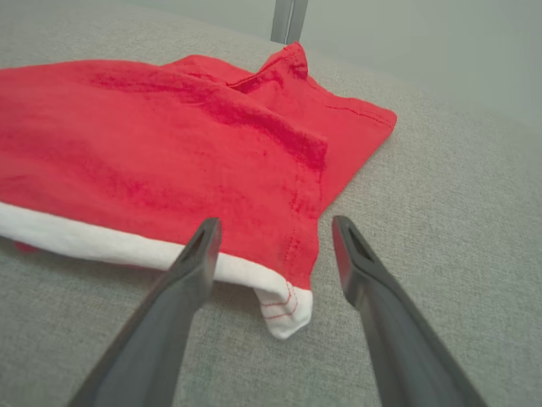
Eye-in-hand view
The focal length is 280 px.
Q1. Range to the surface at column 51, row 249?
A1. 11.8 cm

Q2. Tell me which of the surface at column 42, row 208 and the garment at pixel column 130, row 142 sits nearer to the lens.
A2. The surface at column 42, row 208

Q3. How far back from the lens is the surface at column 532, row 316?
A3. 17.1 cm

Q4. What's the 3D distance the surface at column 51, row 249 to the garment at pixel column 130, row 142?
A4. 7.9 cm

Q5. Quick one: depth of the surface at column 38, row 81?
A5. 19.2 cm

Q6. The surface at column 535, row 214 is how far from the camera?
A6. 23.8 cm

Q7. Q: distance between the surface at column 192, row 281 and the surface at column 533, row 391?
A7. 19.6 cm

